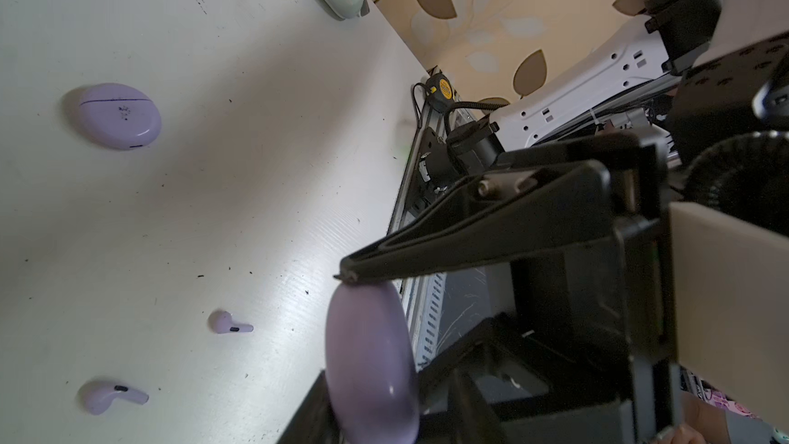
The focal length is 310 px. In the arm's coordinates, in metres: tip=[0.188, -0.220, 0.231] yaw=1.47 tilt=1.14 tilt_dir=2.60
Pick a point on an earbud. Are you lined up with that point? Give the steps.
Earbud: at (229, 322)
Spot straight below the gripper: (200, 394)
Offset right in the image ≈ 0.009 m
Offset up in the image ≈ 0.051 m
Image right, in the arm's axes = (cos(yaw), sin(yaw)) = (cos(1.47), sin(1.47)) = (0.101, 0.995)
Image up, in the arm's axes = (-sin(yaw), cos(yaw)) = (-0.995, 0.101)
Move = offset right × image right + offset up × image up = 0.009 × (0.101, 0.995) + 0.051 × (-0.995, 0.101) = (-0.050, 0.014) m
New position = tip + move = (0.188, -0.220) + (-0.050, 0.014) = (0.138, -0.206) m
Length of the move = √((-0.050)² + 0.014²) = 0.052 m
Lined up (within 0.02 m)? 0.052 ≥ 0.02, so no
